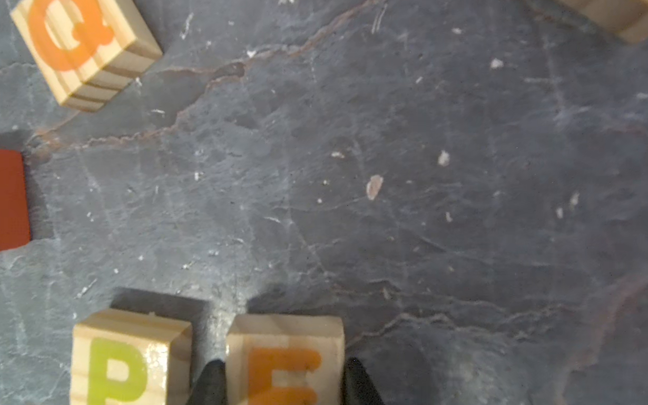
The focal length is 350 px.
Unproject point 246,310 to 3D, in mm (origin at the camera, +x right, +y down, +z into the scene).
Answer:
(-24, 30, 105)

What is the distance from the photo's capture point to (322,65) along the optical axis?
9.9 centimetres

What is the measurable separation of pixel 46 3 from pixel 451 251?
5.10 inches

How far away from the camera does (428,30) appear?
9.7 centimetres

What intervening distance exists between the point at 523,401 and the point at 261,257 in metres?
0.078

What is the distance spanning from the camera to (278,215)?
0.103 m

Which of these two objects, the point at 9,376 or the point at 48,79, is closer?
the point at 48,79

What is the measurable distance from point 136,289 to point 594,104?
136 mm

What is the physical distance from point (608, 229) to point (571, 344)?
0.094 feet

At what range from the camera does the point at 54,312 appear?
11.1 cm

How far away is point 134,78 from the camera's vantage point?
0.103m

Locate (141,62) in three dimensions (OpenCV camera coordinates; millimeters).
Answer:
(-55, -39, 99)

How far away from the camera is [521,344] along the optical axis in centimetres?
10.0

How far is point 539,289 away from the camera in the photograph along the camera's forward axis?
0.324 feet

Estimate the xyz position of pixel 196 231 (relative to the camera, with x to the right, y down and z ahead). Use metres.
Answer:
(-0.040, 0.008, 0.105)

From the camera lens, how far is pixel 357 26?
9.8cm

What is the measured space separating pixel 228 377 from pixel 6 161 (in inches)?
3.76

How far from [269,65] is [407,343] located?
0.272 ft

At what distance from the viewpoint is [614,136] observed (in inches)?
3.75
